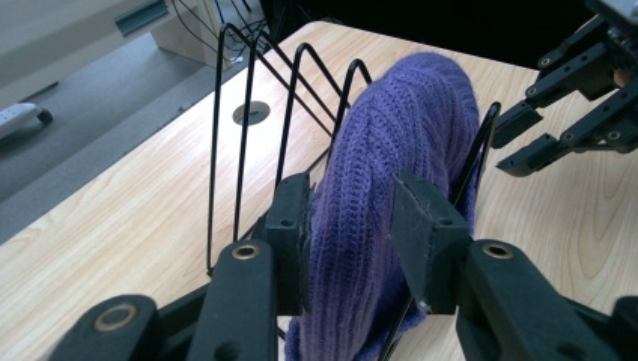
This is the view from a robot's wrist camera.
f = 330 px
Which is closer to the camera if you compare the hat located at 410,128 and pixel 197,191?
hat located at 410,128
how far away is pixel 298,265 from the camera in this shot
I need it in cm.
7.5
camera to pixel 217,209 longer than camera to pixel 321,224?
Yep.
Tell me how far into the scene pixel 92,187 sits, measured from the camera. I need it in cm.
36.5
So is pixel 148,208 further from the camera than 26 cm, would you say?
Yep.
I want to know how far pixel 170,158 is from the camera. I need it in cm.
38.2
Any idea how far pixel 321,224 is from the hat located at 410,128? I need it in cm.
5.0
how far pixel 197,191 from pixel 217,209
I need it in cm.
3.6
